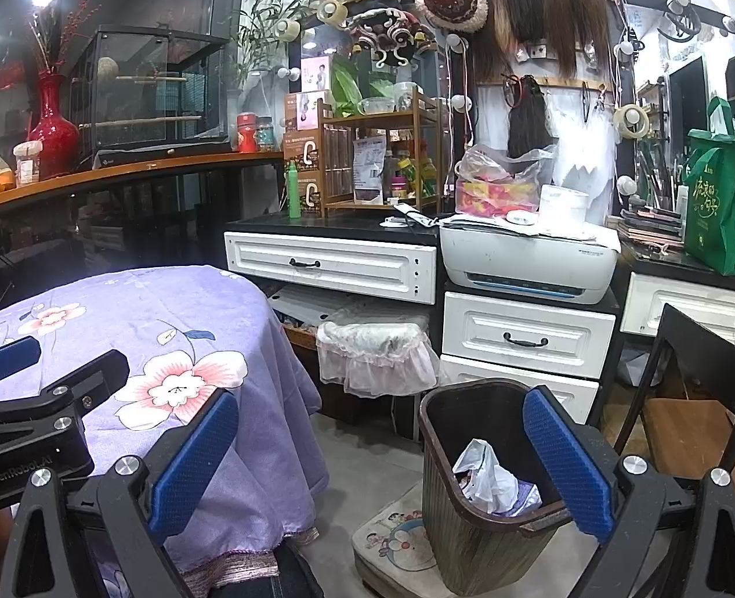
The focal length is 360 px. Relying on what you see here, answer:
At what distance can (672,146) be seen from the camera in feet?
2.282

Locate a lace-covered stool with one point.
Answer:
(375, 355)

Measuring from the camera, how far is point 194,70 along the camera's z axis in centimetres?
131.6

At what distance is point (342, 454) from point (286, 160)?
1.100 metres

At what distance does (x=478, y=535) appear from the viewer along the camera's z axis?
0.353 meters

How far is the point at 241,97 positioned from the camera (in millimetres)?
1451

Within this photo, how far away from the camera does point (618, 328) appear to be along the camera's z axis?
26.71 inches

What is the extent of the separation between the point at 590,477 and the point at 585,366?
82.6 centimetres

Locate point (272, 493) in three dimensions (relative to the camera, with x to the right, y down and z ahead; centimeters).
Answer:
(-11.3, 22.8, 36.4)

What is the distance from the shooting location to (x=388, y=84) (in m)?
1.092

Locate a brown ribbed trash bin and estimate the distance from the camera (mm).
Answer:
[473, 546], 368 mm

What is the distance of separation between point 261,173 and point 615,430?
1.741 meters

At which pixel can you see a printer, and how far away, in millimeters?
(531, 262), 694 millimeters

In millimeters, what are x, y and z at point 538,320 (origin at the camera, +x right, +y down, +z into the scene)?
(398, 51, 763)

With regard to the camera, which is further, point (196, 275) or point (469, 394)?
point (196, 275)

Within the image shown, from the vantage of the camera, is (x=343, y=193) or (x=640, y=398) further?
(x=343, y=193)

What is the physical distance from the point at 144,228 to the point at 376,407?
1.490 m

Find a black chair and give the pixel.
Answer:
(728,378)

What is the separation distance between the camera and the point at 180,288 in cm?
62.0

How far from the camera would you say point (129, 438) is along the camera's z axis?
0.245 meters

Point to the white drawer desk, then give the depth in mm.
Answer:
(334, 265), 992 mm

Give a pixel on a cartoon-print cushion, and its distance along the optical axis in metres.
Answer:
(386,546), 0.576 metres

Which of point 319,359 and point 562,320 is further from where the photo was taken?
point 319,359
